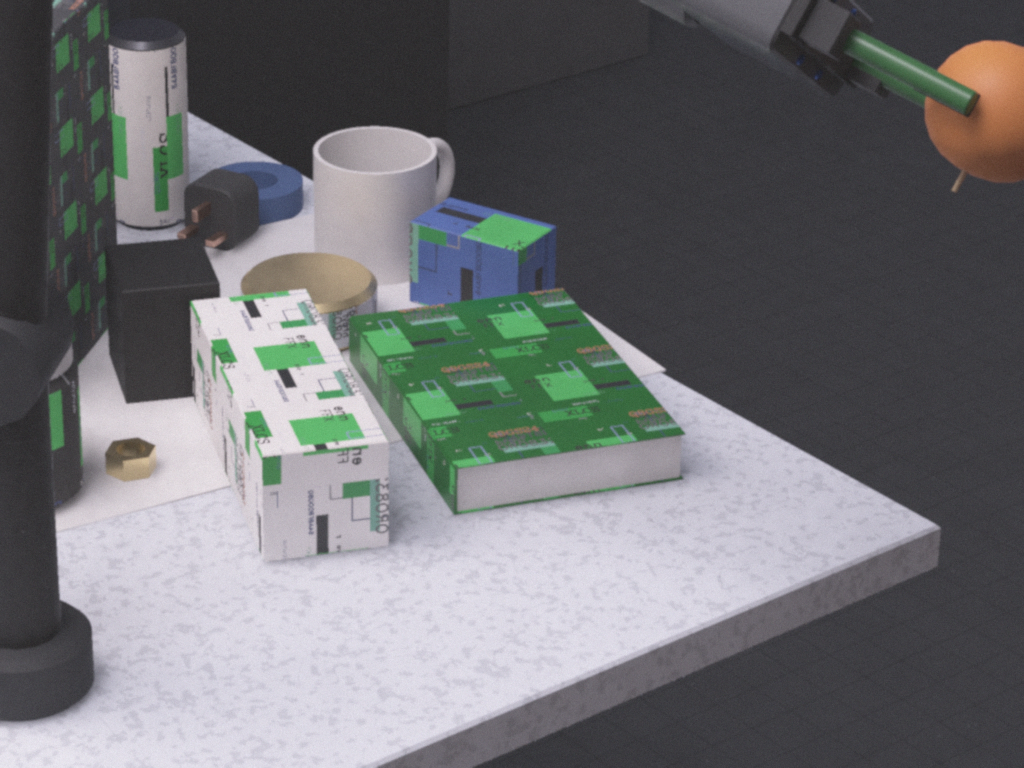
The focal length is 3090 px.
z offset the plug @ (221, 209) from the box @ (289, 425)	0.34 m
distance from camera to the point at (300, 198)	2.09 m
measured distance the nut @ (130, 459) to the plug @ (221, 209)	0.31 m
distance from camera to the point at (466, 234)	1.93 m
